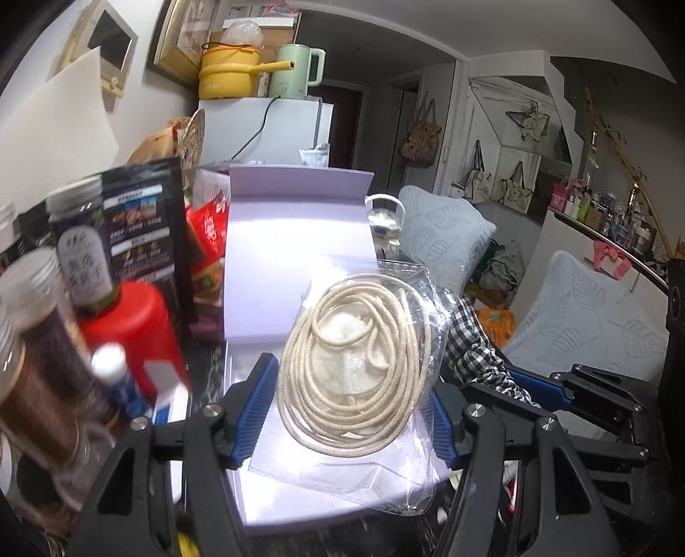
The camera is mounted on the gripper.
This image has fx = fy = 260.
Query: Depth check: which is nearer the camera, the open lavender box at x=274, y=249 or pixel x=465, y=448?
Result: pixel x=465, y=448
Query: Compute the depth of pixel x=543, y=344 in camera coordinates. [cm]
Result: 51.7cm
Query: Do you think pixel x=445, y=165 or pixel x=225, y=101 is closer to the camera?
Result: pixel x=225, y=101
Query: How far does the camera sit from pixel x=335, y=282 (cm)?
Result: 13.6cm
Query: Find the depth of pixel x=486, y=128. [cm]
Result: 165.1cm
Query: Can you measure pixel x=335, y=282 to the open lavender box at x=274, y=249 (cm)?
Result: 24.7cm
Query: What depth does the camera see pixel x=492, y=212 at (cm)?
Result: 207.8cm
